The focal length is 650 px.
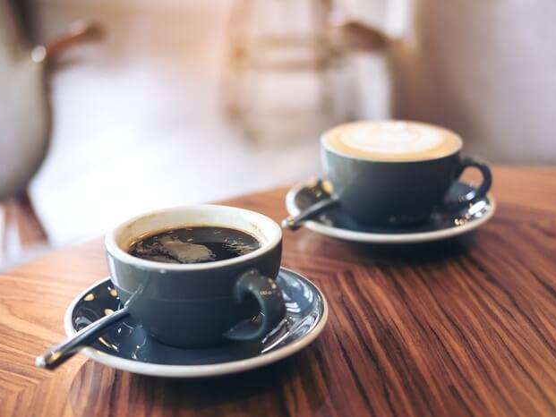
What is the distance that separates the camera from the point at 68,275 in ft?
1.75

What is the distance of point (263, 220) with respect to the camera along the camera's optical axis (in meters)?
0.43

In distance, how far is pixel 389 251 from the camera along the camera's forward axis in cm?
58

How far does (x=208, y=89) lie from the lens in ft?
9.14

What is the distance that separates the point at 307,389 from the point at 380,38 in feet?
3.51

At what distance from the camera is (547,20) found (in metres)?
1.16

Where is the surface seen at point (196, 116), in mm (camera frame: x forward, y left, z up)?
(2524, 319, 359)

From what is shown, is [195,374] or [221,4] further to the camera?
[221,4]

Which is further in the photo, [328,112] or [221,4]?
[221,4]

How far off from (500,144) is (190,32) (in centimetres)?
237

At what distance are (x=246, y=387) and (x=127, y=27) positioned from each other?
3.17 metres

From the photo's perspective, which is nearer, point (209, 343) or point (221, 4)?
point (209, 343)

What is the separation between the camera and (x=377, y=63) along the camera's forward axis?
5.96 ft

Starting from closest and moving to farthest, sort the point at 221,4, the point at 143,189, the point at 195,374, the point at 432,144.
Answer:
the point at 195,374 < the point at 432,144 < the point at 143,189 < the point at 221,4

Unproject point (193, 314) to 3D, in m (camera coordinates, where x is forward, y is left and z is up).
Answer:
(0.37, 0.05, -0.06)

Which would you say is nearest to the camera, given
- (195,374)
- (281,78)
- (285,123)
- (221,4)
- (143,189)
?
(195,374)

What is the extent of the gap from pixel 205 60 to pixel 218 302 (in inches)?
112

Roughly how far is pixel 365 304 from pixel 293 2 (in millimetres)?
2528

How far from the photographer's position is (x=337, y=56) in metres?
2.53

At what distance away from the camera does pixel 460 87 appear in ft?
4.54

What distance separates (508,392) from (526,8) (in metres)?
1.00

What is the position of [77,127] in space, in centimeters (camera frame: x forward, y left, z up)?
(242, 75, 30)

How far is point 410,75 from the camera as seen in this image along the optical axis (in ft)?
5.01
